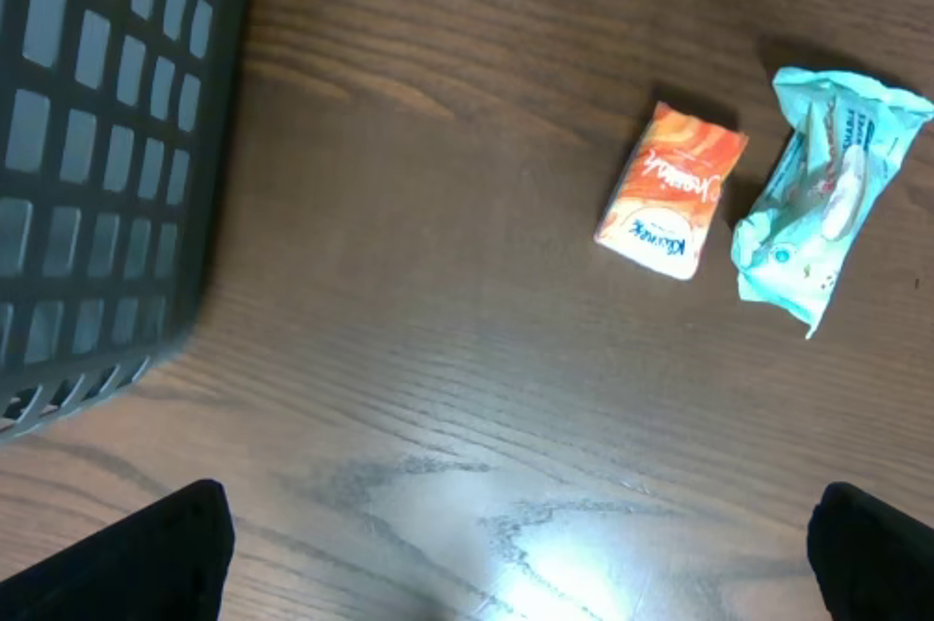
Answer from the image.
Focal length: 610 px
<question>Where does the teal packet at column 858, row 118 sit, left or right, with respect to the gripper?</question>
<answer>Right.</answer>
<question>Along the approach axis, how far is the teal packet at column 858, row 118 ahead of the jaws? [m]</question>
<answer>~0.208 m.</answer>
